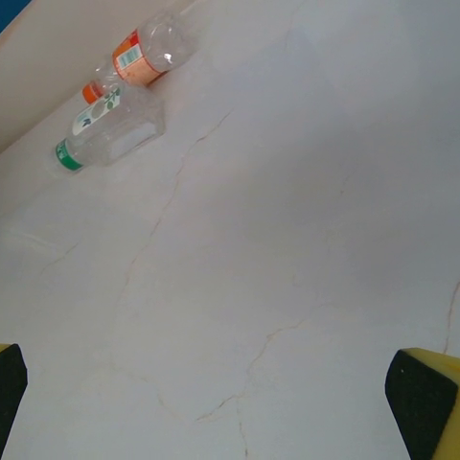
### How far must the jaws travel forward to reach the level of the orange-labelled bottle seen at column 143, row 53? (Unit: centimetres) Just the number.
39.8

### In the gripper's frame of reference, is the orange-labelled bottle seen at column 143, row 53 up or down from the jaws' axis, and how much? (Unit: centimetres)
up 6.0

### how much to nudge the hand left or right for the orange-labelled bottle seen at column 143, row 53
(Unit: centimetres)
left 7.0

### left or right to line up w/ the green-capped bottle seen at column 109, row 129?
left

